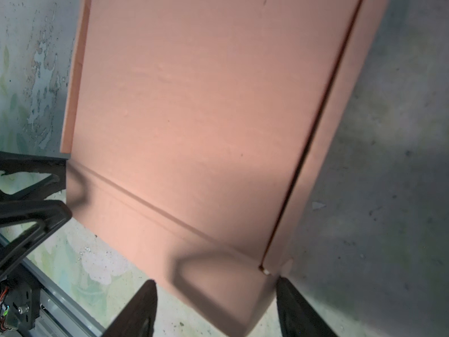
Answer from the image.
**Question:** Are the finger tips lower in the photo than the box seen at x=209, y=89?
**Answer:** yes

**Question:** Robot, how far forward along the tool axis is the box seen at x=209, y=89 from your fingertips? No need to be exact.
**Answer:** around 32 mm

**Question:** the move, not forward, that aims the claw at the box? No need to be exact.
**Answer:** left: 0 mm, then up: 82 mm

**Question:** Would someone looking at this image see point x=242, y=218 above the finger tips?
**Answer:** yes

